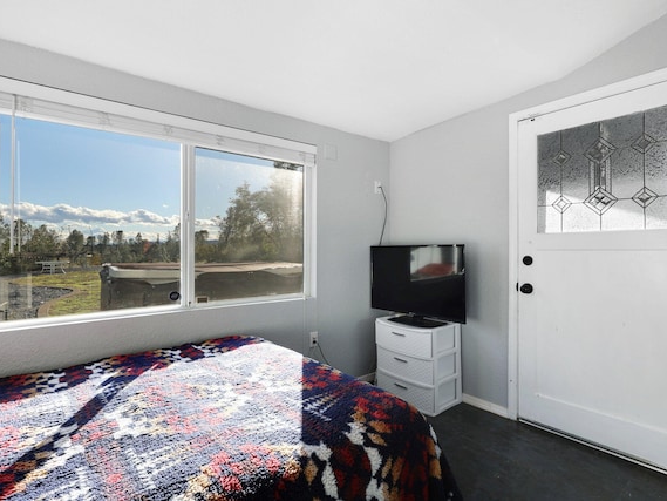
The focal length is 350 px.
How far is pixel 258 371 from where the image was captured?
182 cm

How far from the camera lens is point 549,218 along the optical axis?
7.51ft

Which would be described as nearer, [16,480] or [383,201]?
[16,480]

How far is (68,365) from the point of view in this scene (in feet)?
6.62

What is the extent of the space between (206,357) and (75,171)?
132 cm

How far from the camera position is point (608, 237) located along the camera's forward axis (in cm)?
202

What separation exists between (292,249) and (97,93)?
1.61 meters

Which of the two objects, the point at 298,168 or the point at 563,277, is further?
the point at 298,168

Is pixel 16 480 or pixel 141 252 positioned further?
pixel 141 252

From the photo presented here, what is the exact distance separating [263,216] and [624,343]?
2.53 meters

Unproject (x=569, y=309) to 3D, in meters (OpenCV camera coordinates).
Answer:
(1.51, 0.38, 2.19)

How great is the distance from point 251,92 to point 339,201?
3.64 ft

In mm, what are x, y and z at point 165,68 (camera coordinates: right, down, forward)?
(-987, -1075, 2134)

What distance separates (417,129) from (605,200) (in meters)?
1.60

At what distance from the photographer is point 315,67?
2169 mm

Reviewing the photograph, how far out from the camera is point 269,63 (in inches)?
83.4

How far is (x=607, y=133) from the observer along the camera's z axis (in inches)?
80.3

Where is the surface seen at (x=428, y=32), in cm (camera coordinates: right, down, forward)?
(51, -117, 188)

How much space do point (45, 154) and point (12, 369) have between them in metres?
1.16

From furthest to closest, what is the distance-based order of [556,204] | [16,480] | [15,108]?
[556,204]
[15,108]
[16,480]

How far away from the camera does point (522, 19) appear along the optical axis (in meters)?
1.78

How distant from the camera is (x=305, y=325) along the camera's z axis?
2.90m

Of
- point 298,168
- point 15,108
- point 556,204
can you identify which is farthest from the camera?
point 298,168
